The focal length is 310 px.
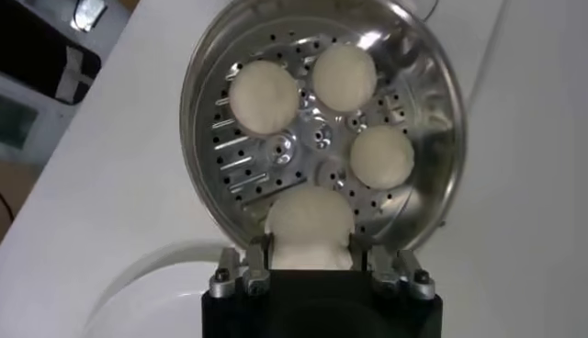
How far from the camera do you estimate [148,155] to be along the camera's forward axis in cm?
45.1

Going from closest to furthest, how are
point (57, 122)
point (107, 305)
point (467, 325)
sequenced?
1. point (107, 305)
2. point (467, 325)
3. point (57, 122)

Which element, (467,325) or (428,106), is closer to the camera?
(428,106)

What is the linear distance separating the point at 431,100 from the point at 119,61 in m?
0.441

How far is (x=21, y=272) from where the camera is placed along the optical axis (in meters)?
0.401

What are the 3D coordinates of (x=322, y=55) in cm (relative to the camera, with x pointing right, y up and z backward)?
(2.9, 13.7, -35.7)

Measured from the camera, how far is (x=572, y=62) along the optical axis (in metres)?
0.688

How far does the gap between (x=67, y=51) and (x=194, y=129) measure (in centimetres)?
82.9

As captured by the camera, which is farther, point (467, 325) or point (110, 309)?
point (467, 325)

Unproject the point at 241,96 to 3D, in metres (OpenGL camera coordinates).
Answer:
(-0.059, 0.079, -0.320)

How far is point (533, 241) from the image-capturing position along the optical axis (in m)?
0.625

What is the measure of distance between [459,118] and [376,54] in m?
0.125

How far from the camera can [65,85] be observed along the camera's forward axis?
0.843m

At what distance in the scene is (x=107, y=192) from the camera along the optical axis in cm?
43.4

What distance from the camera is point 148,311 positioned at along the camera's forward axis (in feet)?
1.400

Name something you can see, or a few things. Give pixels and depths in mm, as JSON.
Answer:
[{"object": "shiny perforated basket", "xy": [441, 110], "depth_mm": 351}]

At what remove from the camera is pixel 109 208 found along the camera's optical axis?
433mm

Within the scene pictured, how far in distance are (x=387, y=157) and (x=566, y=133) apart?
594 mm
